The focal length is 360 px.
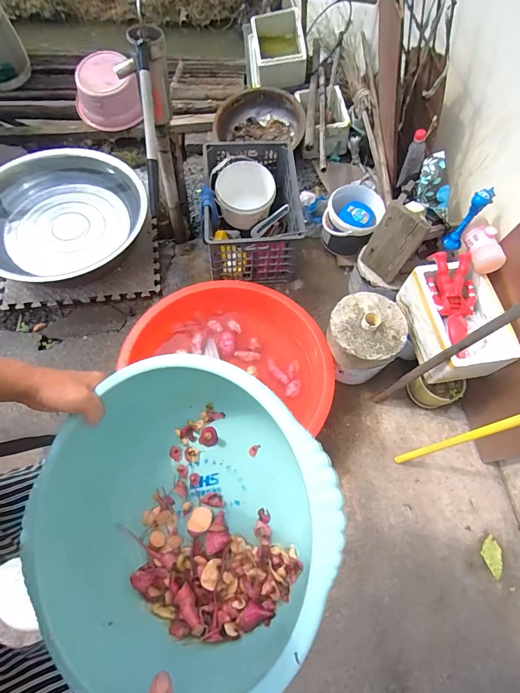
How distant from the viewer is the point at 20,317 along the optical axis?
49.66 inches

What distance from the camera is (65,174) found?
1295mm

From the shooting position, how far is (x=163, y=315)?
4.125ft

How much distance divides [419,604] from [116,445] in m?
1.078

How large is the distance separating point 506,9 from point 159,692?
4.919 ft

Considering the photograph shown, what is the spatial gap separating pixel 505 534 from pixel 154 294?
56.37 inches

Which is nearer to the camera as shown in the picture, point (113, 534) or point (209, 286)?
point (113, 534)

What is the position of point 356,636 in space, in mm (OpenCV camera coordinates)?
(273, 820, 1027)

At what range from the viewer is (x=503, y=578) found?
1.098 metres

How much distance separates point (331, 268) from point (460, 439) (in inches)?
32.92

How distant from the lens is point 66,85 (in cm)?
143.9

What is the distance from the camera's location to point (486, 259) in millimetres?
1042

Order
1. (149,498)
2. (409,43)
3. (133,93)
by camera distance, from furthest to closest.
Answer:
(133,93) → (409,43) → (149,498)

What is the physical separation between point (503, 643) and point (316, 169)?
5.928 ft

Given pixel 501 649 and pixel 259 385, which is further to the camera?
pixel 501 649

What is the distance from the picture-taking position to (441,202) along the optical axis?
1143 mm

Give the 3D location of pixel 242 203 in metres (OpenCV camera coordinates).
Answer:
(-0.075, -0.608, 1.539)

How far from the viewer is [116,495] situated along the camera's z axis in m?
0.513

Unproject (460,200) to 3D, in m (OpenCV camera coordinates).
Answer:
(0.674, -0.488, 1.217)

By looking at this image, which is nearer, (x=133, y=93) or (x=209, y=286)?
(x=209, y=286)

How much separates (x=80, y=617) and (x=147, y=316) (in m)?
0.919

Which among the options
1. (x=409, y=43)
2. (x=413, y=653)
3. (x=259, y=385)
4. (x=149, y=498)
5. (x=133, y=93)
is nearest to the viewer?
(x=259, y=385)

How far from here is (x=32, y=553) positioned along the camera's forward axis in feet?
1.407
